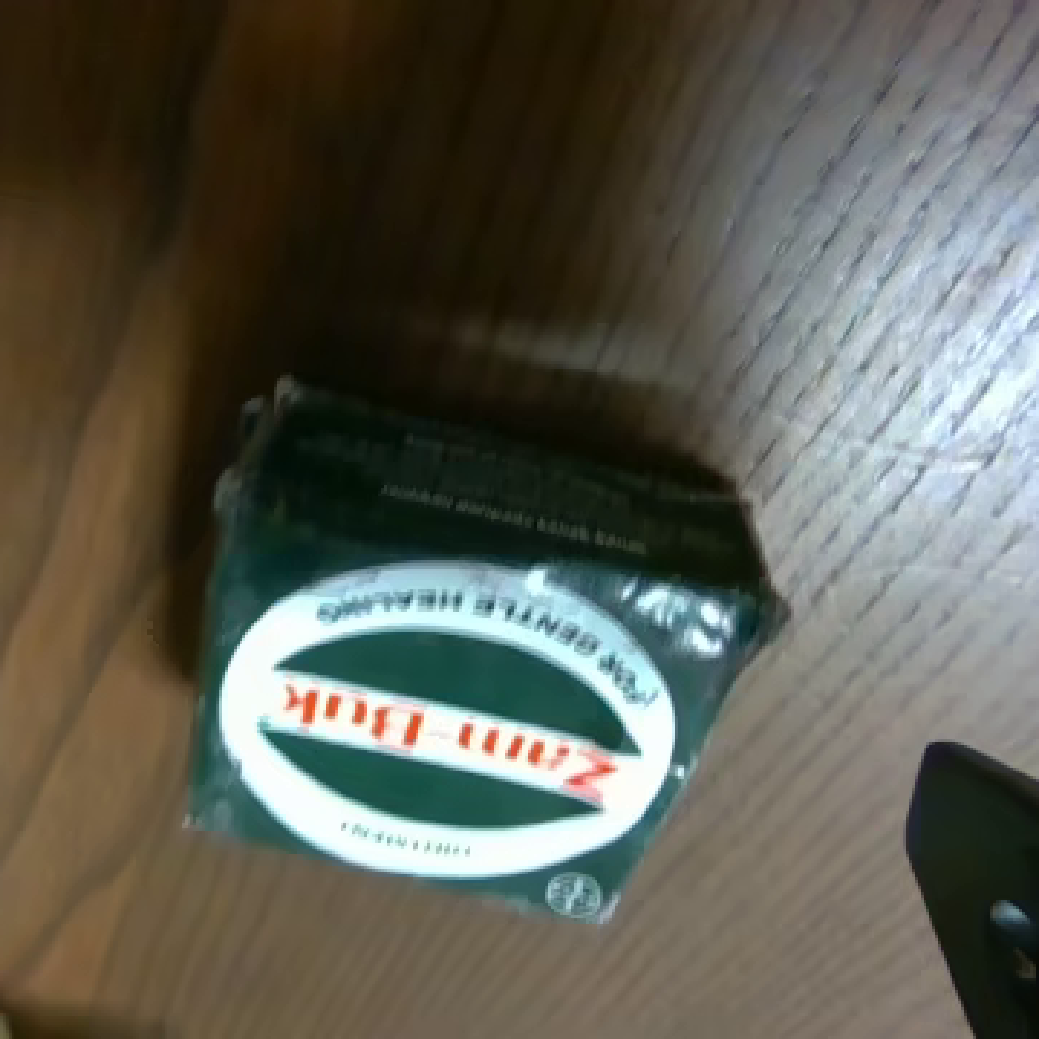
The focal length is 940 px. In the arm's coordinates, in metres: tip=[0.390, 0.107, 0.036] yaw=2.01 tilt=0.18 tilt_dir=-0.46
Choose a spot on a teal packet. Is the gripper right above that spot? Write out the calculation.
Teal packet: pixel (492, 601)
Spot straight below the gripper: (429, 709)
Error right in the picture ≈ 0.007 m
Error up in the picture ≈ 0.017 m
Picture right, in the arm's axes = (cos(yaw), sin(yaw)) = (cos(2.01), sin(2.01)) = (-0.425, 0.905)
Picture up, in the arm's axes = (-sin(yaw), cos(yaw)) = (-0.905, -0.425)
Move = error right × picture right + error up × picture up = 0.007 × (-0.425, 0.905) + 0.017 × (-0.905, -0.425) = (-0.018, -0.001) m
Target = tip + move = (0.390, 0.107) + (-0.018, -0.001) = (0.372, 0.106) m
Length of the move = √((-0.018)² + (-0.001)²) = 0.018 m
Lined up (within 0.02 m)? 0.018 < 0.02, so yes
